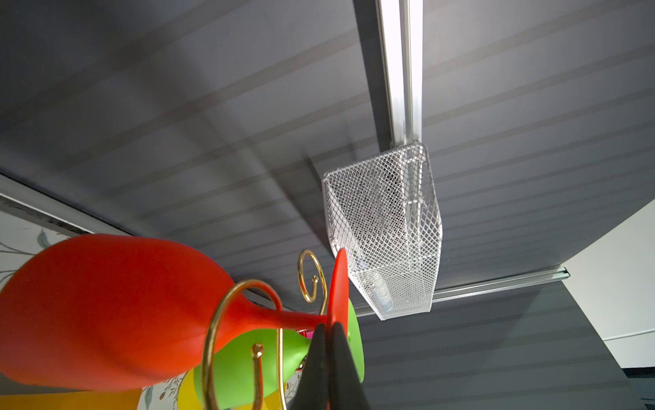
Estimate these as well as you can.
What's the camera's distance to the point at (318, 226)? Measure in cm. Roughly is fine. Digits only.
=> 44
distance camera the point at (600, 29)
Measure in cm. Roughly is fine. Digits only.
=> 21
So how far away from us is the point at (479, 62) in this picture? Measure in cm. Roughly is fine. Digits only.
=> 23
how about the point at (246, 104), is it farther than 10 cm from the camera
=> yes
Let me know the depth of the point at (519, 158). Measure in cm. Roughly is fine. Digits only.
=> 34
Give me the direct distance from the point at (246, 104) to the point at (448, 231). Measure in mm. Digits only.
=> 454
